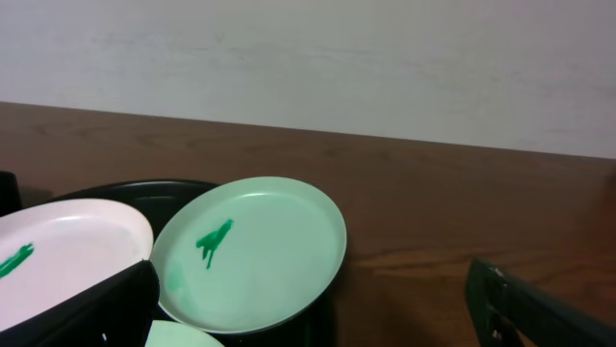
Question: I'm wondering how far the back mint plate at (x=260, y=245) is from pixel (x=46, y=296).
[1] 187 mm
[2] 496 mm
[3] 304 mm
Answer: 1

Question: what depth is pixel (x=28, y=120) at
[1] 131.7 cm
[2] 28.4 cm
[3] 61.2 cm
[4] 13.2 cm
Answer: 3

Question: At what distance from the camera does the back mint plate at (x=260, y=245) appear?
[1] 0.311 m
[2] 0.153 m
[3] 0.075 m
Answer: 1

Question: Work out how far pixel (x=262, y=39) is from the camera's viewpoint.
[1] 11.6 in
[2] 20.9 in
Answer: 2

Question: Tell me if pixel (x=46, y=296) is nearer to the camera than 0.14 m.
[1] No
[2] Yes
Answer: 1

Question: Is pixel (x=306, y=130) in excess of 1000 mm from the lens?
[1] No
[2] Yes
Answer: 1

